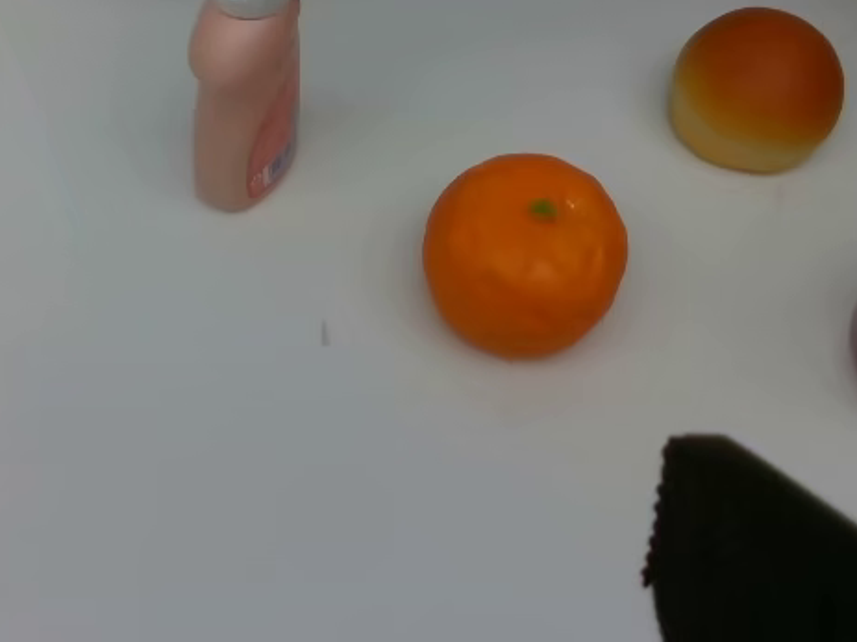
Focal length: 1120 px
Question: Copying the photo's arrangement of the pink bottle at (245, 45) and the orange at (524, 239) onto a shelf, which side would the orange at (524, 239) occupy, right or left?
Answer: right

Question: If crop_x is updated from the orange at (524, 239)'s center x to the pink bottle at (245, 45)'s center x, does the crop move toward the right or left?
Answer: left

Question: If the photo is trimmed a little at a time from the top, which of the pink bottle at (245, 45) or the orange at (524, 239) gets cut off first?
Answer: the pink bottle

